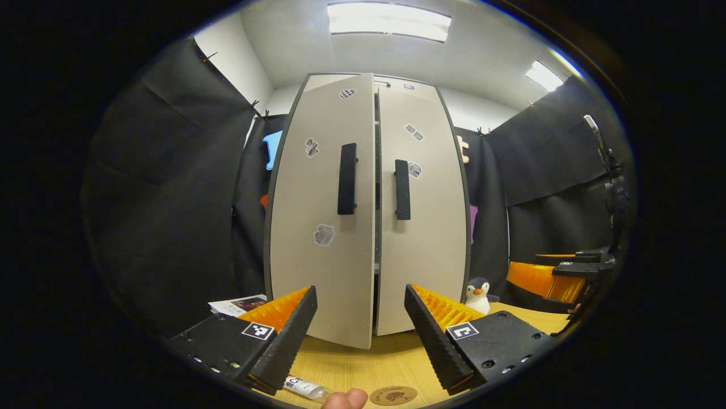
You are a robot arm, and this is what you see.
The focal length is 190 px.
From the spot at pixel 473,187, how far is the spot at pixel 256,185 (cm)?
139 centimeters
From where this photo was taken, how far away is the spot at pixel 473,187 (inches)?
40 inches
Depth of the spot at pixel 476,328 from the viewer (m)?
0.06 meters
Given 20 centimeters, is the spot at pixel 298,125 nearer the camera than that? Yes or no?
no
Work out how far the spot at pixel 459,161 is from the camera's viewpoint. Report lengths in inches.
18 inches
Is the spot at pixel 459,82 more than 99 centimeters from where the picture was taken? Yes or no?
yes
